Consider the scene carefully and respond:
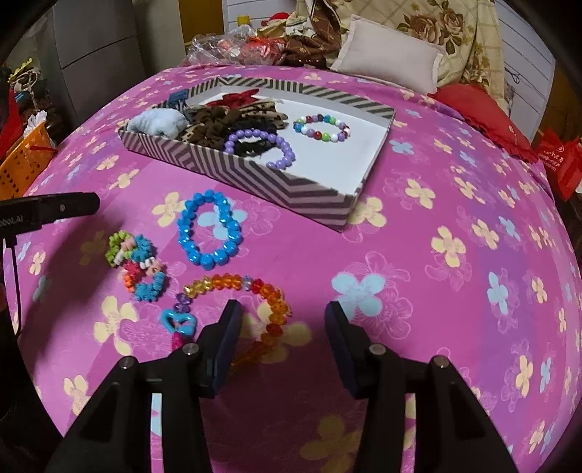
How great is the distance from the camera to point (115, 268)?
0.478ft

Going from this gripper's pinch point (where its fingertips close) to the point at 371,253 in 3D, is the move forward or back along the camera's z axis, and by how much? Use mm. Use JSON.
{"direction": "forward", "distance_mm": 22}

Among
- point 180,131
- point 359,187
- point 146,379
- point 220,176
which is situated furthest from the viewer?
point 180,131

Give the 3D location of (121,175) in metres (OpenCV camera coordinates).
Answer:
(-0.202, -0.094, 0.218)

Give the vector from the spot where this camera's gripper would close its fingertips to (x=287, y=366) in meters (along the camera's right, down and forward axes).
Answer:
(0.003, 0.028, -0.018)

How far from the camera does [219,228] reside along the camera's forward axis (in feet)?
0.541

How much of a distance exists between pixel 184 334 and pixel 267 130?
0.715 feet

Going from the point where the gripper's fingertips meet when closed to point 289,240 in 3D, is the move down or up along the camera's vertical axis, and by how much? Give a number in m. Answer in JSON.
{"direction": "up", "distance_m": 0.043}

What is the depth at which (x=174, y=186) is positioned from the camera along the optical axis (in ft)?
0.645

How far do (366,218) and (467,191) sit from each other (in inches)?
6.81

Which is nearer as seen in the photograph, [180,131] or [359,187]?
[359,187]

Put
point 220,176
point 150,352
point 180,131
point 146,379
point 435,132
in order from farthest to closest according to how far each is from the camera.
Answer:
point 435,132 > point 180,131 > point 220,176 > point 150,352 > point 146,379

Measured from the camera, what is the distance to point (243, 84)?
321 mm

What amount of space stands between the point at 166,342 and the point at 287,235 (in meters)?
0.111

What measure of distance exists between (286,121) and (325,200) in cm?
18.5

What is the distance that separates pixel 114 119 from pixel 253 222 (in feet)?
1.848

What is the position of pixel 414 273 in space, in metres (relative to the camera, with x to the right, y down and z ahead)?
(0.097, 0.018, 0.140)

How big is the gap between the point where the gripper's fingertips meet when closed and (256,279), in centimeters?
2.6

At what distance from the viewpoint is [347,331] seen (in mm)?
88

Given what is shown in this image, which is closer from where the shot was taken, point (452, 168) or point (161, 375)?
point (161, 375)

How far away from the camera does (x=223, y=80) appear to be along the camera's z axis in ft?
1.078

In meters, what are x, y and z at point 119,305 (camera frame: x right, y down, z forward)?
(-0.119, 0.042, 0.128)

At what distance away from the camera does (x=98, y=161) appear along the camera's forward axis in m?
0.252

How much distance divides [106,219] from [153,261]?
4.10 inches

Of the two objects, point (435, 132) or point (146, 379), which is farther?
point (435, 132)

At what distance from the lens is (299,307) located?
0.131 m

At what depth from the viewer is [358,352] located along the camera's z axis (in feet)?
0.246
